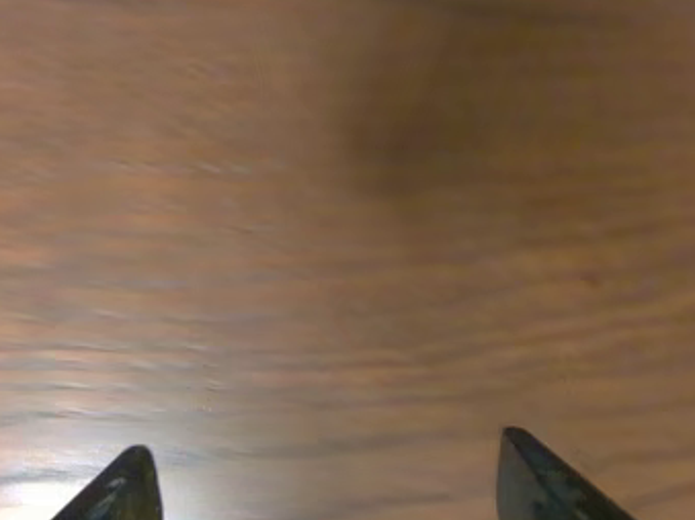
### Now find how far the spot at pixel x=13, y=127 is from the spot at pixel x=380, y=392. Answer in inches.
roughly 5.2 inches

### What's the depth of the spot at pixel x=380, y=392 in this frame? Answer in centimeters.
19.8 centimeters.

